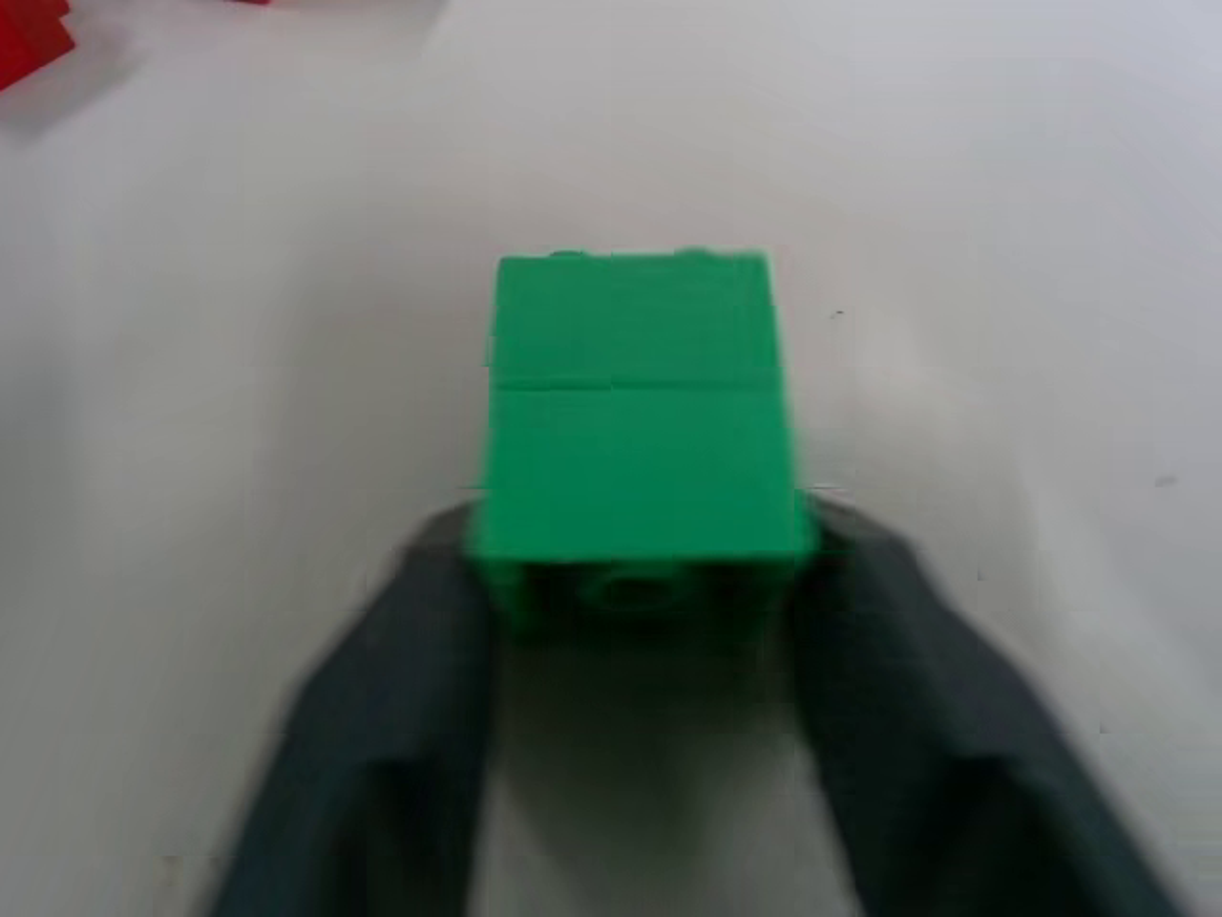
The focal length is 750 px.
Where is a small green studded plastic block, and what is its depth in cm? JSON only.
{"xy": [642, 511], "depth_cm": 7.2}
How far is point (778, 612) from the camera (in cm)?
8.8
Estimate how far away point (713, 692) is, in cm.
9.0
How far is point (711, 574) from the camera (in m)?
0.075
